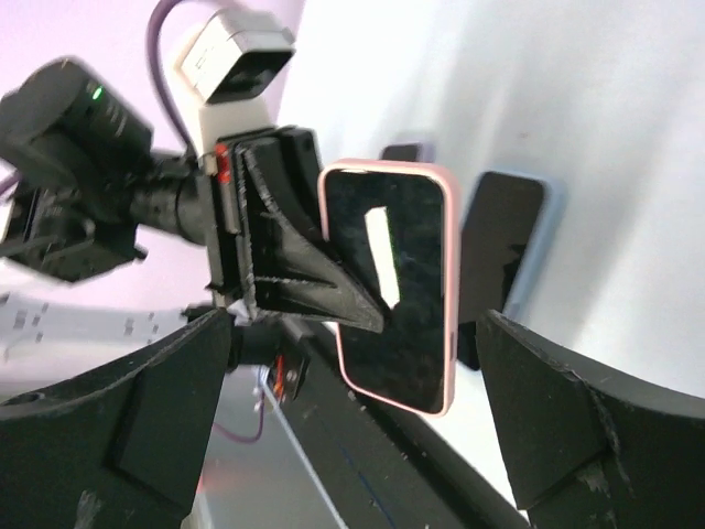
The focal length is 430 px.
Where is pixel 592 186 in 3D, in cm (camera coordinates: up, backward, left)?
(5.1, -27.3, -15.0)

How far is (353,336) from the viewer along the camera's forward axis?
261 millimetres

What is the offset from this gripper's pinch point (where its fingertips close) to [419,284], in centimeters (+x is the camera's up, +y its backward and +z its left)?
(0.8, -7.1, -3.3)

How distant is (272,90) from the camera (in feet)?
2.668

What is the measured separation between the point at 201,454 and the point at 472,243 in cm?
26.8

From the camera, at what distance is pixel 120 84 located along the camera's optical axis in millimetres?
705

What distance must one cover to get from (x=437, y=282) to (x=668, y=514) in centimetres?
15.4

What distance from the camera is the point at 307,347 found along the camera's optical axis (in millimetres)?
575

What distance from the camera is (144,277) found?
818 millimetres

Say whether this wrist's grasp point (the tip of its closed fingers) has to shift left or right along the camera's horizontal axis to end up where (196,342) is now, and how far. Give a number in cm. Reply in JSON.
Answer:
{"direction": "left", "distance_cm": 4.2}

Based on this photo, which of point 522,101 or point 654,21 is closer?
point 654,21

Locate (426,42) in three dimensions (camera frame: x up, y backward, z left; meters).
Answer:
(0.232, -0.442, -0.072)

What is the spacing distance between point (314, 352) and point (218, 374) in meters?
0.430

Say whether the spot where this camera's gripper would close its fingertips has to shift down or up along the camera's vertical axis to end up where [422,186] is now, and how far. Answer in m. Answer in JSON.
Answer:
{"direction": "up", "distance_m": 0.054}

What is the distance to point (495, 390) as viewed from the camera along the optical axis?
0.129 m

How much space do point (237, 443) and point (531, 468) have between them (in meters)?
0.758

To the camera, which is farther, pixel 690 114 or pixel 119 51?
pixel 119 51

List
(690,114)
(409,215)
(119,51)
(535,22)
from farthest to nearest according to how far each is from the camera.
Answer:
(119,51) → (535,22) → (690,114) → (409,215)

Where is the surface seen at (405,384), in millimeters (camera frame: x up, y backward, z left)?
(-69, -253, -29)

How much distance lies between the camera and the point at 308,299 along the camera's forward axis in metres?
0.259

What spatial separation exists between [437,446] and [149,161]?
0.310 m

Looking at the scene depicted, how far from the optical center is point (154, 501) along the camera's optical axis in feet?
0.306

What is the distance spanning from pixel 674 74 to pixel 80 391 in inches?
12.22

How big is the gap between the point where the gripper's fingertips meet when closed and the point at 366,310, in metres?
0.092

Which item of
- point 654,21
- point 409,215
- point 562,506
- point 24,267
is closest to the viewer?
point 562,506

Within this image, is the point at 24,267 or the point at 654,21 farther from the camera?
the point at 24,267

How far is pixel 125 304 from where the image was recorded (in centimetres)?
81.6
